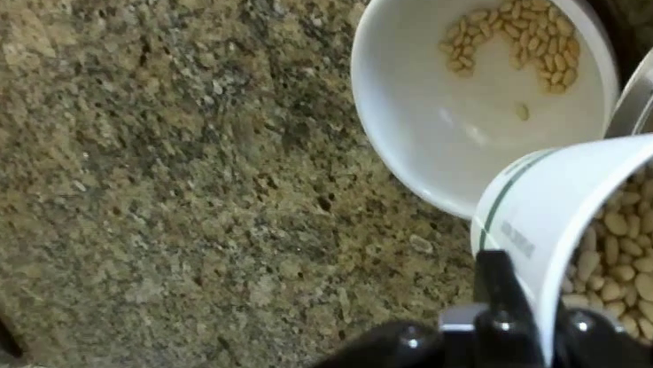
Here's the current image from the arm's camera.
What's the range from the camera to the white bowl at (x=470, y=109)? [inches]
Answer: 13.9 inches
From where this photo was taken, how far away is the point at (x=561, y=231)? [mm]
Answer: 133 millimeters
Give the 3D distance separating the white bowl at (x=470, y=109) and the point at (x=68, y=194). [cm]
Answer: 47.9 centimeters
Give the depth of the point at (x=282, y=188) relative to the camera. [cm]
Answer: 49.9 centimeters
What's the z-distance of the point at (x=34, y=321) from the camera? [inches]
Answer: 36.7 inches
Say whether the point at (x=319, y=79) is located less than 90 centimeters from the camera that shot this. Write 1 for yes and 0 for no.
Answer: 1
